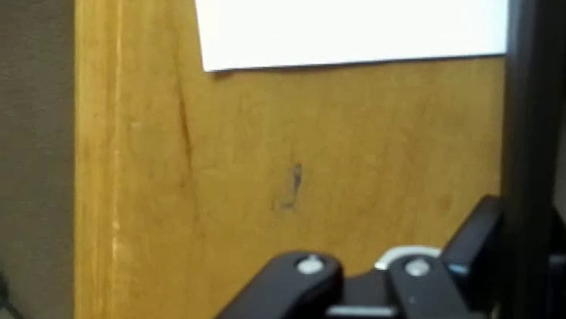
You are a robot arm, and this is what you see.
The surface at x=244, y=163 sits 203 mm from the camera.
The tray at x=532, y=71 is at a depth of 129 mm.
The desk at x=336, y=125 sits 197 mm from the camera.
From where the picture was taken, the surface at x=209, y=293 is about 219 mm away.
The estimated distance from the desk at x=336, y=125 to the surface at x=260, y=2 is 39 mm.
